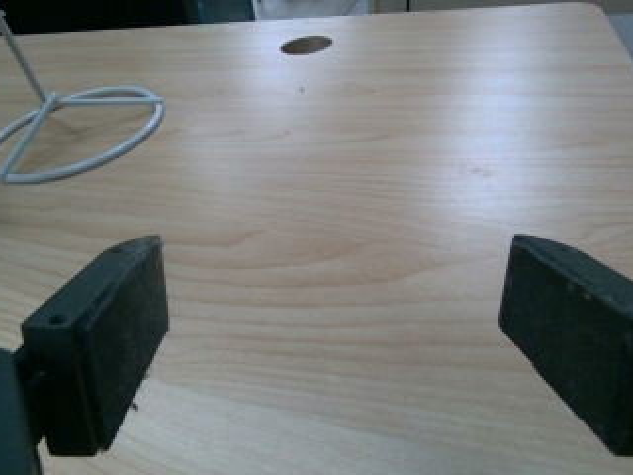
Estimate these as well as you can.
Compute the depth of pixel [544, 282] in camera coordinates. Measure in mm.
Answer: I'd say 85 millimeters.
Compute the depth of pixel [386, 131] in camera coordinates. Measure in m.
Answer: I'd estimate 0.271 meters.
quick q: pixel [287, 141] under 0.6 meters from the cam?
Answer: Yep
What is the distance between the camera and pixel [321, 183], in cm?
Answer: Estimated at 23.8 centimeters.
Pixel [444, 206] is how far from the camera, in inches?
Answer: 8.4 inches, roughly.
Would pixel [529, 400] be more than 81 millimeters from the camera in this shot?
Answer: Yep
